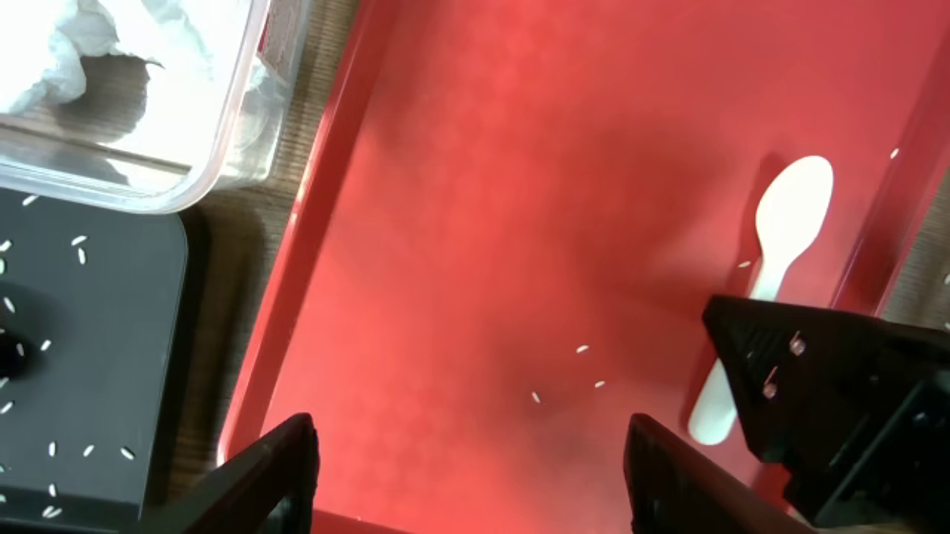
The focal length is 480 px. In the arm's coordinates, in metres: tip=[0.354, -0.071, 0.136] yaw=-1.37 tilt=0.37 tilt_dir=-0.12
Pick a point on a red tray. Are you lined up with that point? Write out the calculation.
Red tray: at (558, 138)
Where the gripper would land: (437, 306)
Offset right in the picture ≈ 0.059 m
Offset up in the picture ≈ 0.083 m
Picture right, in the arm's axes = (cos(yaw), sin(yaw)) = (cos(-1.37), sin(-1.37)) = (0.199, -0.980)
Picture up, in the arm's axes = (-sin(yaw), cos(yaw)) = (0.980, 0.199)
Move = offset right × picture right + offset up × picture up = 0.059 × (0.199, -0.980) + 0.083 × (0.980, 0.199) = (0.093, -0.041) m
Goal = tip + move = (0.354, -0.071) + (0.093, -0.041) = (0.447, -0.112) m
Length of the move = √(0.093² + (-0.041)²) = 0.102 m
Lined up (within 0.02 m)? 0.102 ≥ 0.02, so no
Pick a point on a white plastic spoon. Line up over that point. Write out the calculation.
White plastic spoon: at (793, 205)
Where the gripper would land: (437, 306)
Offset right in the picture ≈ 0.182 m
Offset up in the picture ≈ 0.053 m
Picture right, in the arm's axes = (cos(yaw), sin(yaw)) = (cos(-1.37), sin(-1.37)) = (0.199, -0.980)
Picture up, in the arm's axes = (-sin(yaw), cos(yaw)) = (0.980, 0.199)
Move = offset right × picture right + offset up × picture up = 0.182 × (0.199, -0.980) + 0.053 × (0.980, 0.199) = (0.088, -0.168) m
Goal = tip + move = (0.354, -0.071) + (0.088, -0.168) = (0.442, -0.239) m
Length of the move = √(0.088² + (-0.168)²) = 0.190 m
Lined up already (within 0.02 m)? 0.190 ≥ 0.02, so no
